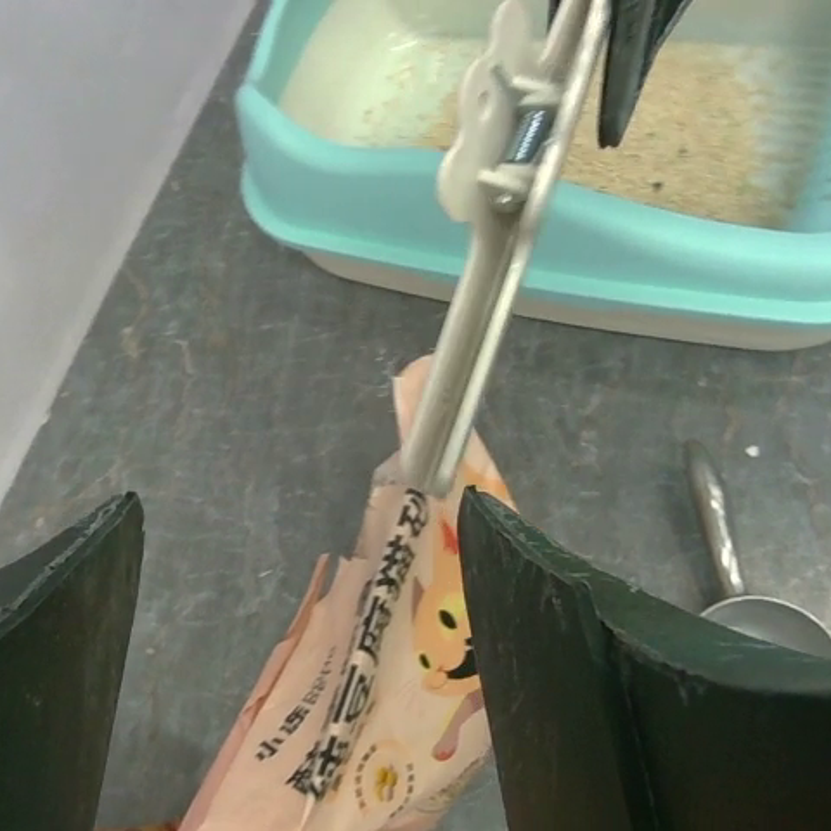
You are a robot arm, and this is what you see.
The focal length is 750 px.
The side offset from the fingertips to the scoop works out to 25 cm right.
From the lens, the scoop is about 42 cm away.
